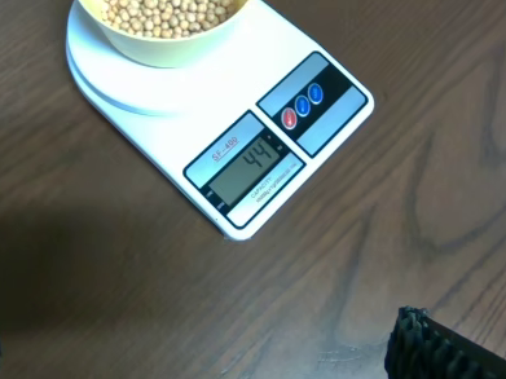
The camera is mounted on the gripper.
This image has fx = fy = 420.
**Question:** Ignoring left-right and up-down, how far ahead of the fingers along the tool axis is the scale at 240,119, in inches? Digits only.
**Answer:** 8.4

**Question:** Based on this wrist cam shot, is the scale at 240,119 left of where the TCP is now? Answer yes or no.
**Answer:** no

